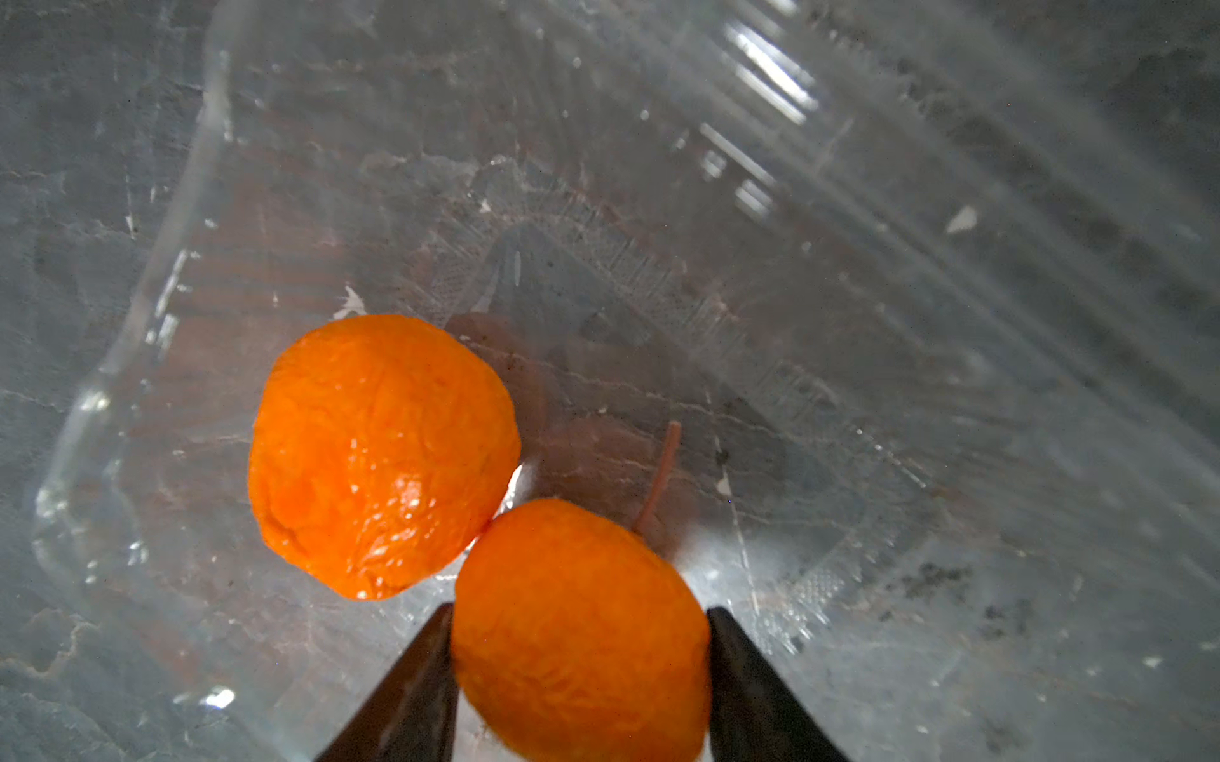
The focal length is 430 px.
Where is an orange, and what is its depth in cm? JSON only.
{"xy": [387, 442], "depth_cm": 7.9}
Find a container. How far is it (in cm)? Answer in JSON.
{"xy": [772, 223], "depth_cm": 9.8}
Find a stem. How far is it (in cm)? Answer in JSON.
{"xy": [675, 427], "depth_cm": 11.0}
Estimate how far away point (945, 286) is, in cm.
9.5
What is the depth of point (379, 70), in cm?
10.6
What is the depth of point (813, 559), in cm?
11.0
